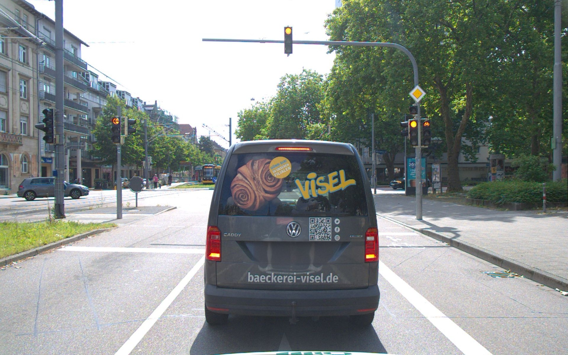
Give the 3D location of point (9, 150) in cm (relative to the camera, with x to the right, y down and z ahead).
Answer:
(-2704, -226, 4628)

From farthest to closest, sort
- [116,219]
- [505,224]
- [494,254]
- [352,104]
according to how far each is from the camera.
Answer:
[352,104], [116,219], [505,224], [494,254]

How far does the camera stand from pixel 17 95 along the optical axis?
4804 centimetres

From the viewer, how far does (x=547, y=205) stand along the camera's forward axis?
689 inches

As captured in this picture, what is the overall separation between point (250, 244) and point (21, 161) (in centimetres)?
5146

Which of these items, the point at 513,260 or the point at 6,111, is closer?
the point at 513,260

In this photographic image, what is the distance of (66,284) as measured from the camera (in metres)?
6.47

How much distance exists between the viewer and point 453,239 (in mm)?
10832

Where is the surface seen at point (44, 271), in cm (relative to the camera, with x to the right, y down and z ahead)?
(-375, 141, 733)

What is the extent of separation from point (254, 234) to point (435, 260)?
554cm

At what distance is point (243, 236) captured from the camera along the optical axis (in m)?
4.19

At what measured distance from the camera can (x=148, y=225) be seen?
13830 mm

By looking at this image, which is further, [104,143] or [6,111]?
[104,143]

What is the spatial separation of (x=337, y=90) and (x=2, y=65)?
32.3 m

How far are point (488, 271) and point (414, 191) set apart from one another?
22603 millimetres

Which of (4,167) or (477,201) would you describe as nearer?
(477,201)

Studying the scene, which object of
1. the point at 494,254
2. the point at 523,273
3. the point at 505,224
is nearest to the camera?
the point at 523,273

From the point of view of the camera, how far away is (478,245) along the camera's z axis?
9672 mm

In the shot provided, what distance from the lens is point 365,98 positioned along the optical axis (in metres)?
39.6

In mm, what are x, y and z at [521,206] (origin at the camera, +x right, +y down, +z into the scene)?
(8505, 1124, 17481)

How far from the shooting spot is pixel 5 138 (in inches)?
1762

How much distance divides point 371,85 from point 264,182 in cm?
2984

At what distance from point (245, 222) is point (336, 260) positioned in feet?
2.82
